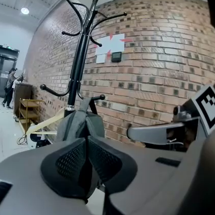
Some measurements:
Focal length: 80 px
Tell me if the spot at x=98, y=95 is nearer to the camera than 400 millimetres.
a: No
b: Yes
a: No
Let me know how far beyond the spot at x=135, y=36 the spot at x=17, y=74 sits along the viewing direction.
a: 1274 millimetres
b: 593 millimetres
a: 1274 millimetres
In this picture, how far from the camera is the spot at x=119, y=45?
a: 587 millimetres
b: 1284 millimetres
a: 587 millimetres
